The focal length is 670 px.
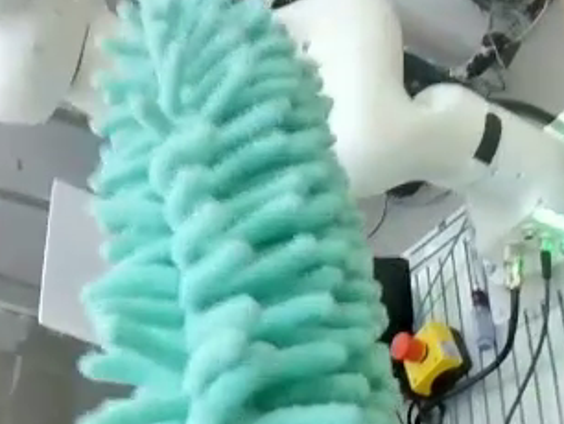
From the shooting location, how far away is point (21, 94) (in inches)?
22.73

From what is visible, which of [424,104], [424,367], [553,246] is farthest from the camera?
[424,367]

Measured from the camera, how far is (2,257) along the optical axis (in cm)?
268.6

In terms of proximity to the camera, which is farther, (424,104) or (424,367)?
(424,367)

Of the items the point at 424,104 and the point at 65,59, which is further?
the point at 424,104

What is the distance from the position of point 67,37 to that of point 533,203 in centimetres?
52.5

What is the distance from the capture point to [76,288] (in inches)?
28.85

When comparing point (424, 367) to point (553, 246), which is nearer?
point (553, 246)

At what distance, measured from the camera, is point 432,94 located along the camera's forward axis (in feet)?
2.275

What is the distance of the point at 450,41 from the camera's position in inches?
85.12

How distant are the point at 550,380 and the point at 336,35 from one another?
466 mm

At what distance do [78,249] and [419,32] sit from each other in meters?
1.639

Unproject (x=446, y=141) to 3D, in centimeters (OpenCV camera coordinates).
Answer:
(17.1, -7.6, 67.4)

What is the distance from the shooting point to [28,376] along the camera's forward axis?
2.437 m

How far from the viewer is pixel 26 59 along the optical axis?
1.849ft

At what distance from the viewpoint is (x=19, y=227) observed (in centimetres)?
280.6

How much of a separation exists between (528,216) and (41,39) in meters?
0.551

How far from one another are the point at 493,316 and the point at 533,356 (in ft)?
0.296

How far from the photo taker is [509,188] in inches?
28.66

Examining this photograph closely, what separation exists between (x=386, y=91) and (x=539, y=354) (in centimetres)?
38.0

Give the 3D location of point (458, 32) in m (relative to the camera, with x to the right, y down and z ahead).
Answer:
(0.593, -0.620, 2.150)

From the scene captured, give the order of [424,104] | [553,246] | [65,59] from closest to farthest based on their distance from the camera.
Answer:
1. [65,59]
2. [424,104]
3. [553,246]

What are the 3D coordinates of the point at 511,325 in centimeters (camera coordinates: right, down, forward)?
(27.9, 13.0, 76.1)
